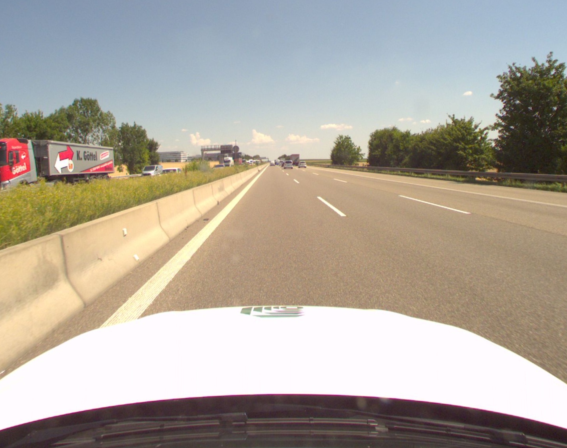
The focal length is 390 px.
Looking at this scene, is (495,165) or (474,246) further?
(495,165)

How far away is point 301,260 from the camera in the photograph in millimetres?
6194

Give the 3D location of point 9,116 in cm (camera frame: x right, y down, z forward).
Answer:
(-2496, -950, 3281)

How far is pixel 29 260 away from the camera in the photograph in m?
3.61

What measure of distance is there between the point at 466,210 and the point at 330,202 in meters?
4.83

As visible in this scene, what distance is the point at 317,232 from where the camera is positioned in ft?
28.2

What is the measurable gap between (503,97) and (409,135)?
74.6 ft

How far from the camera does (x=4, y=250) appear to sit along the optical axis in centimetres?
362

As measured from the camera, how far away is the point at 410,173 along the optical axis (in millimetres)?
38989

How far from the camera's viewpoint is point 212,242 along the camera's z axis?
7.62 meters

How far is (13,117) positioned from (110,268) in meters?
38.0

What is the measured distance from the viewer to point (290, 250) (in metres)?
6.88

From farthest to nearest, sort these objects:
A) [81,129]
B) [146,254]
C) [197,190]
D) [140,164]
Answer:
[140,164]
[81,129]
[197,190]
[146,254]

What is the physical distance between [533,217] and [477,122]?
1086 inches

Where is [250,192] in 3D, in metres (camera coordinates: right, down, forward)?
(-1.82, -1.75, 20.56)

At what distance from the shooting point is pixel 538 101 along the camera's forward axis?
23.3 metres

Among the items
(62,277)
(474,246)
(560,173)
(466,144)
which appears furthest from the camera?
(466,144)

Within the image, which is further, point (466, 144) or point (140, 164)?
point (140, 164)

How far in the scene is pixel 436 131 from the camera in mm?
39985

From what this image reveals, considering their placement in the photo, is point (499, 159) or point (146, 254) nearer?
point (146, 254)

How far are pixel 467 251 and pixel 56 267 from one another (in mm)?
6088

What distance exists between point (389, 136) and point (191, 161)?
39.4 meters

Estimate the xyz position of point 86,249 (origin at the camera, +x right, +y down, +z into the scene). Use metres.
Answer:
(-2.40, 0.29, 4.67)
